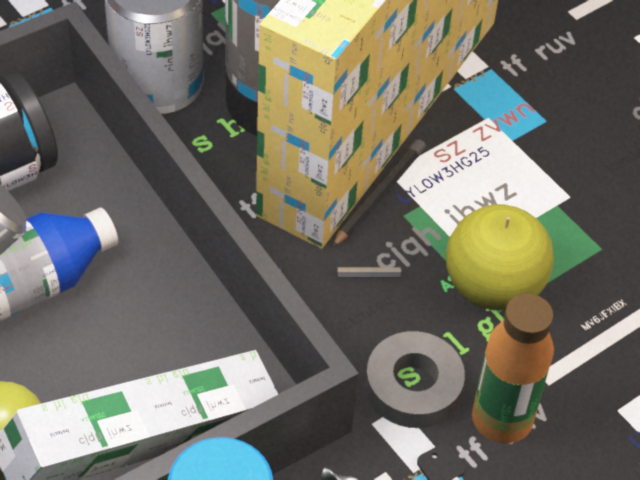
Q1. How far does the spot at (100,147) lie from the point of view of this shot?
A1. Approximately 1.255m.

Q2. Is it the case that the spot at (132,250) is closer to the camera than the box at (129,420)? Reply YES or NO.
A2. NO

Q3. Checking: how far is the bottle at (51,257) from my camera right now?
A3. Depth: 1.125m.

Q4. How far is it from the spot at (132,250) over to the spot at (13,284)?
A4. Approximately 0.111m.

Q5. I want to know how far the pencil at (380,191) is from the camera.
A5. The pencil at (380,191) sits about 1.231m away.

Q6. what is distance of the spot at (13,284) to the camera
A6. Its depth is about 1.115m.

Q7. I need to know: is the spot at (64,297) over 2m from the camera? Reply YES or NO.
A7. NO

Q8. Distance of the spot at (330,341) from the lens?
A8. It's about 1.067m away.

